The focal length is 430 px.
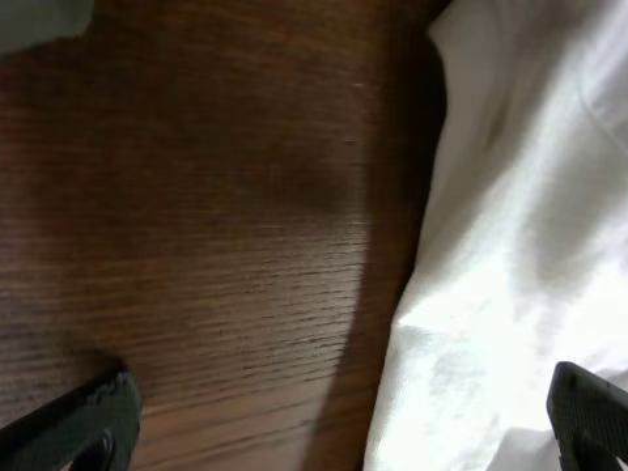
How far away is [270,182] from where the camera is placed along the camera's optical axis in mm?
98

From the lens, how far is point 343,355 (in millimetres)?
122

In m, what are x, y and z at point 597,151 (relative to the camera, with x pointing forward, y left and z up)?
(0.096, -0.067, 0.020)

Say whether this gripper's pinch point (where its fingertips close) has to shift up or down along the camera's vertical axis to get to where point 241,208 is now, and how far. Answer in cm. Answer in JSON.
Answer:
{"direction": "up", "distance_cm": 4.0}

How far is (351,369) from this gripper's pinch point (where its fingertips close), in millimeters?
30

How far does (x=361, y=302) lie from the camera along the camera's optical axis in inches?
4.66

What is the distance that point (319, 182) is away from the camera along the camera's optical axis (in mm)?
103

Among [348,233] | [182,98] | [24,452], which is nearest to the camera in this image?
[24,452]

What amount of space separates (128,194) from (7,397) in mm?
50

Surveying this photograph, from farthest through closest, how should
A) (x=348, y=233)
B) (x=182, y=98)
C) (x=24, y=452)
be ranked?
(x=348, y=233) → (x=182, y=98) → (x=24, y=452)

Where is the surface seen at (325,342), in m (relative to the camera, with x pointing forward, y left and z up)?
(0.118, -0.003, -0.030)

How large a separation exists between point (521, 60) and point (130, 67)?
78 mm

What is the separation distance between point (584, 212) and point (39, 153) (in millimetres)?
122

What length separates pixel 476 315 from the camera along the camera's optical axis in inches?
4.68

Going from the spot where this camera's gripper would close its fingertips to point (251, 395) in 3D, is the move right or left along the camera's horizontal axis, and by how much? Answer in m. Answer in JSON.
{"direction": "left", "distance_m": 0.023}

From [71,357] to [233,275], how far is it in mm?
38

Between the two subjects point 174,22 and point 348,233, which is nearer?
point 174,22

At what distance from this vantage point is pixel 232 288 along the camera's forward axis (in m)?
0.103

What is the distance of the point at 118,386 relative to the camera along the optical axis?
91 millimetres

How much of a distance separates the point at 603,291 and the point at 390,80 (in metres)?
0.087

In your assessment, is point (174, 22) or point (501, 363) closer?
point (174, 22)

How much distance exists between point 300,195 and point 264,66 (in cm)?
3.0

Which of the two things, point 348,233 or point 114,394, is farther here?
point 348,233

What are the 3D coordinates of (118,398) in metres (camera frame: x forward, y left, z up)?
(0.091, 0.040, -0.034)

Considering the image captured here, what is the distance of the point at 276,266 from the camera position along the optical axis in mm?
106

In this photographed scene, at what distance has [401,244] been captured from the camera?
11.7 centimetres

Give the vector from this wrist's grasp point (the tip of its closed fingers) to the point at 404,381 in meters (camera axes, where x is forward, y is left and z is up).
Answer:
(0.023, -0.019, -0.007)
